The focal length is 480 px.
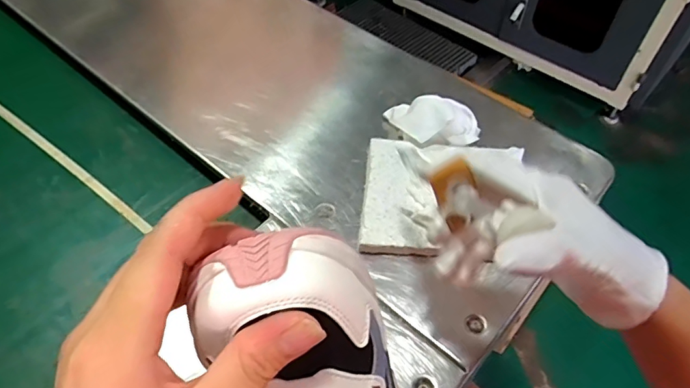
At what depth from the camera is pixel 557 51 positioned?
5.202 ft

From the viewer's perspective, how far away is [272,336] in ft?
0.58

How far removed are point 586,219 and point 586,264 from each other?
0.04m

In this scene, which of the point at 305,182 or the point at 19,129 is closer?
the point at 305,182

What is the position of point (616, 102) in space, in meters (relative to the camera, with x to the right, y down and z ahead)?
(0.929, -0.312, 1.608)

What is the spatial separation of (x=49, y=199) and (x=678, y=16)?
1.59 m

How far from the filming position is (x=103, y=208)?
20.73 inches

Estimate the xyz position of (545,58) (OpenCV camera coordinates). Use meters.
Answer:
(0.696, -0.470, 1.647)

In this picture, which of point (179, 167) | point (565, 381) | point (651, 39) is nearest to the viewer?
point (179, 167)

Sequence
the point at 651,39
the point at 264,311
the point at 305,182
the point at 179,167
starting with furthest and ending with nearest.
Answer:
1. the point at 651,39
2. the point at 179,167
3. the point at 305,182
4. the point at 264,311

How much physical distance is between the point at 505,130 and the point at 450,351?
0.27 meters

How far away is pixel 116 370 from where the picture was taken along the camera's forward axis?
15.7 centimetres

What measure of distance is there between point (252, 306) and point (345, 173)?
34.0cm

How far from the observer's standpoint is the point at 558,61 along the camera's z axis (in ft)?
5.29

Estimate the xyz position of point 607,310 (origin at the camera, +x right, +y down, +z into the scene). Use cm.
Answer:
(15.2, 6.8, 26.9)

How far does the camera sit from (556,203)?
0.27 metres

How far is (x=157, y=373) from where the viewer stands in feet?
0.55

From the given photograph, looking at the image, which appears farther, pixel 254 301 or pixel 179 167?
pixel 179 167

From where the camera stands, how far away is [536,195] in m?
0.28

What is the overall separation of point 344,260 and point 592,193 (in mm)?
398

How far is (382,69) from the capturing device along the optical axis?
630 mm

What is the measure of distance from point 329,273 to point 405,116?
13.91 inches

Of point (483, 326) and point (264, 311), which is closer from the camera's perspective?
point (264, 311)
